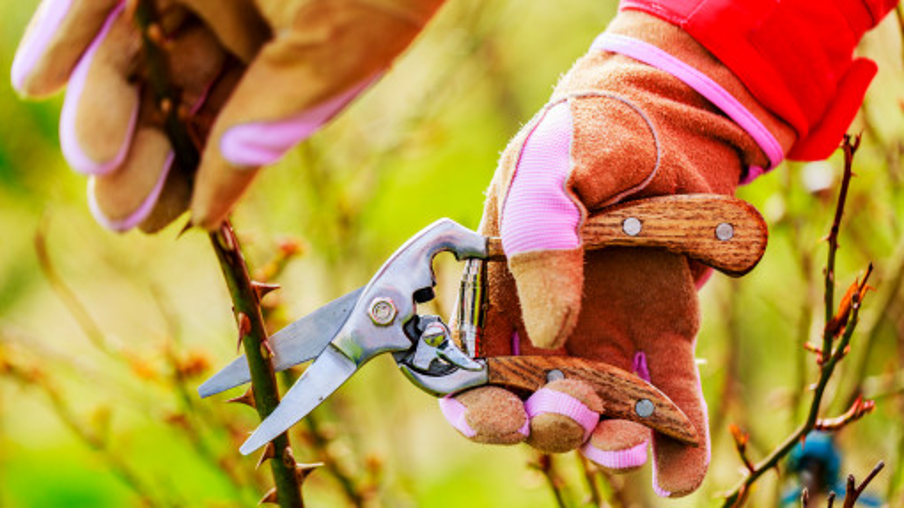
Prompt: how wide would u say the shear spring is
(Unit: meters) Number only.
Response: 0.009

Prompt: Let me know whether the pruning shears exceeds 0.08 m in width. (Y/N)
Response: N

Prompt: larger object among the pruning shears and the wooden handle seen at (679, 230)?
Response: pruning shears

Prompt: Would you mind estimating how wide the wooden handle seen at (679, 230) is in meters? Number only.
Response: 0.019

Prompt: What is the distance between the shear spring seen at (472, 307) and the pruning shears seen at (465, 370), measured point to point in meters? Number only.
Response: 0.023

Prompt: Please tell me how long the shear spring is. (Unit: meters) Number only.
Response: 0.033

